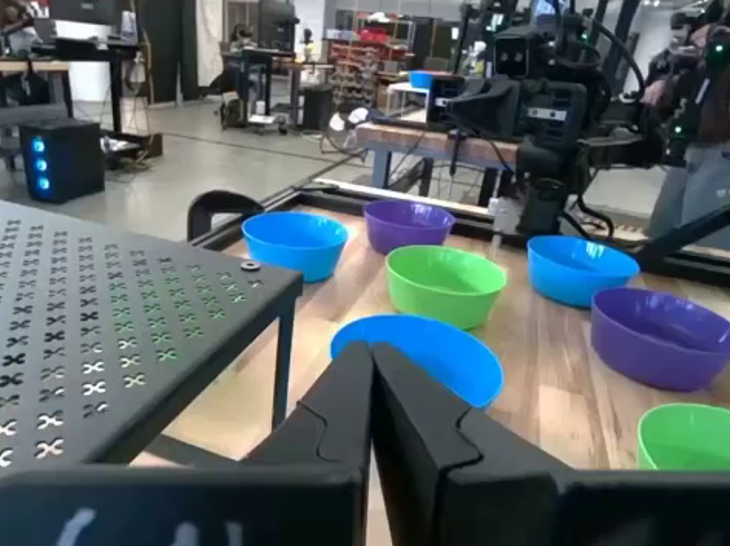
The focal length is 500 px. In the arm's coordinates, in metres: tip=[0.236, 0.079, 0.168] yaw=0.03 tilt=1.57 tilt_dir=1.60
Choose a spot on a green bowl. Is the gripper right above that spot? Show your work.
Green bowl: pixel (695, 437)
Where the gripper would land: (358, 510)
Offset right in the image ≈ 0.246 m
Offset up in the image ≈ 0.180 m
Image right, in the arm's axes = (cos(yaw), sin(yaw)) = (cos(0.03), sin(0.03)) = (1.000, 0.030)
Image up, in the arm's axes = (-sin(yaw), cos(yaw)) = (-0.030, 1.000)
Move = offset right * image right + offset up * image up = 0.246 * (1.000, 0.030) + 0.180 * (-0.030, 1.000) = (0.241, 0.187) m
Goal = tip + move = (0.236, 0.079) + (0.241, 0.187) = (0.477, 0.266) m
Length of the move = sqrt(0.241^2 + 0.187^2) = 0.305 m
Lined up (within 0.02 m)? 0.305 >= 0.02, so no
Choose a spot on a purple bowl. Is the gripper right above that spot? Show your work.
Purple bowl: pixel (652, 353)
Where the gripper would land: (358, 510)
Offset right in the image ≈ 0.267 m
Offset up in the image ≈ 0.272 m
Image right, in the arm's axes = (cos(yaw), sin(yaw)) = (cos(0.03), sin(0.03)) = (1.000, 0.030)
Image up, in the arm's axes = (-sin(yaw), cos(yaw)) = (-0.030, 1.000)
Move = offset right * image right + offset up * image up = 0.267 * (1.000, 0.030) + 0.272 * (-0.030, 1.000) = (0.259, 0.280) m
Goal = tip + move = (0.236, 0.079) + (0.259, 0.280) = (0.495, 0.359) m
Length of the move = sqrt(0.259^2 + 0.280^2) = 0.381 m
Lined up (within 0.02 m)? 0.381 >= 0.02, so no
